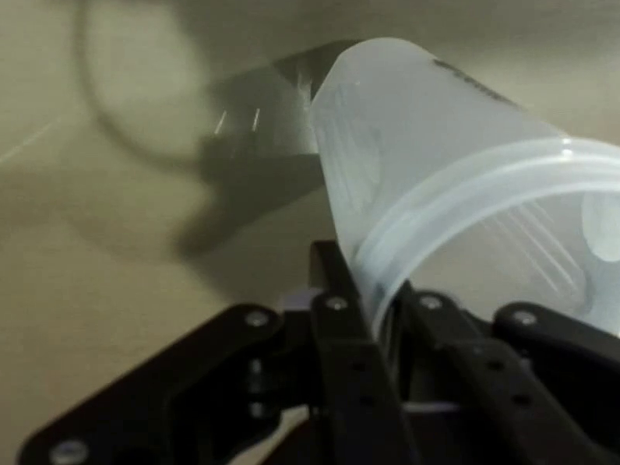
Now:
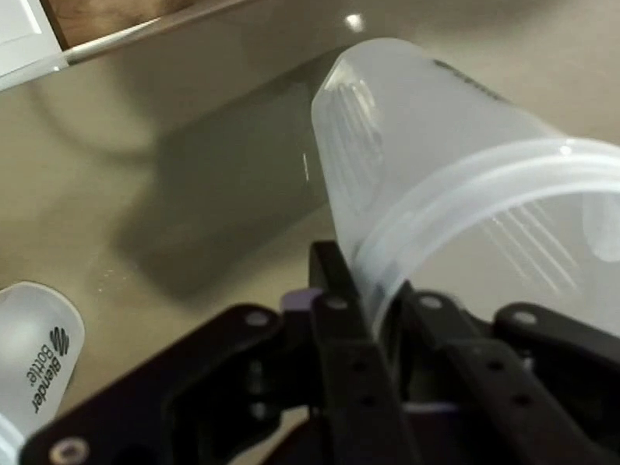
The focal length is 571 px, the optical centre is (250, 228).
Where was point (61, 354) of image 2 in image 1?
out of view
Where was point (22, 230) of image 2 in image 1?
out of view
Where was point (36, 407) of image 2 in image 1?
out of view
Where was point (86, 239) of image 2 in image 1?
out of view
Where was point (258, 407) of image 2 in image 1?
on the gripper
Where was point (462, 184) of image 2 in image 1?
moved
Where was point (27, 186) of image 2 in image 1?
out of view
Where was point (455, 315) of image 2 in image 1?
on the gripper
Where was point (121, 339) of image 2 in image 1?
out of view
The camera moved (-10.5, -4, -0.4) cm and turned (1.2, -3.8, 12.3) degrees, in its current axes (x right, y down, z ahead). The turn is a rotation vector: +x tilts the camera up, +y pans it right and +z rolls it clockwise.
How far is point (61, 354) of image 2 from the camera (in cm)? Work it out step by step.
Same point in image 1: out of view, so can't triangulate
Depth: about 34.4 cm
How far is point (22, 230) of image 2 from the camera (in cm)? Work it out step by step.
Same point in image 1: out of view, so can't triangulate
Depth: about 36.1 cm
